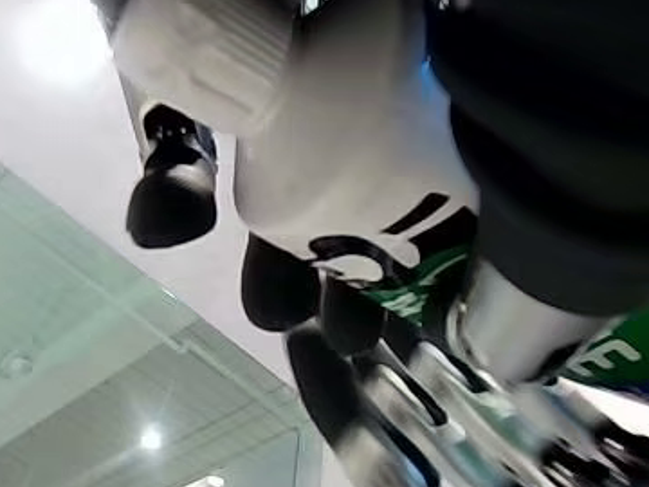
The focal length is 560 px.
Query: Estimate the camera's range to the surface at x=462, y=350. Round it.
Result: Around 11cm.
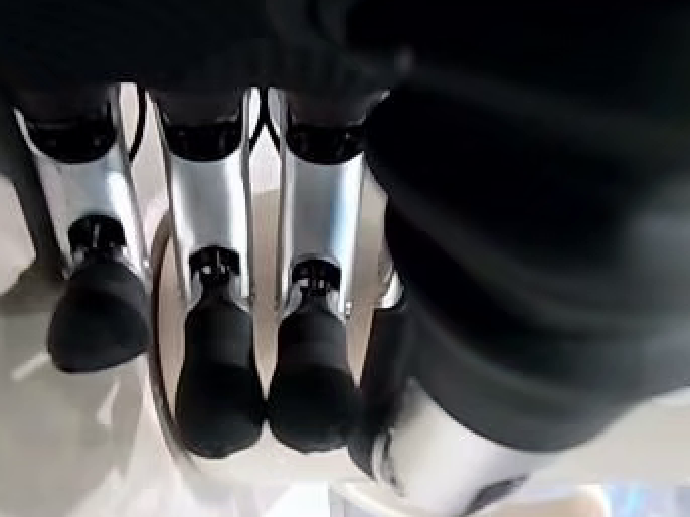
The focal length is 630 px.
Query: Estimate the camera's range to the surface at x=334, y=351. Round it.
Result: Around 13cm.
